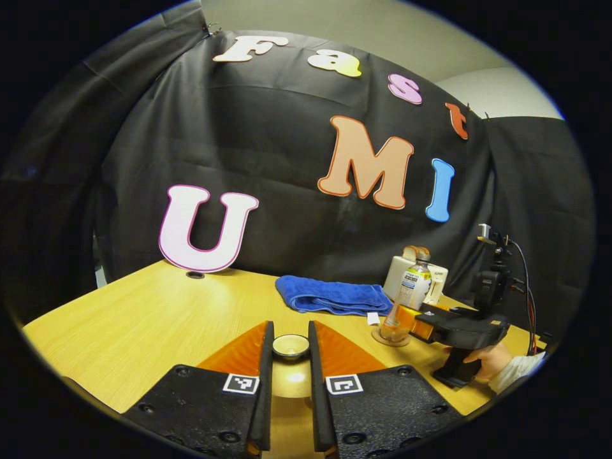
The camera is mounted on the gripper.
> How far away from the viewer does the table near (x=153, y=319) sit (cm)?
23.0 cm.
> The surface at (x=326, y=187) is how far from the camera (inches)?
24.6 in.
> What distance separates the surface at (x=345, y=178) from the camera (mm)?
628 mm.
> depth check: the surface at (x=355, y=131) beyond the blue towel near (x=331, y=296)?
Yes.
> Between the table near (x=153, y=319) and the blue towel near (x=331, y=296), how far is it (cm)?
40.1 cm.
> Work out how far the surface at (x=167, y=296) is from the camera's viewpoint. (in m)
0.323 m.
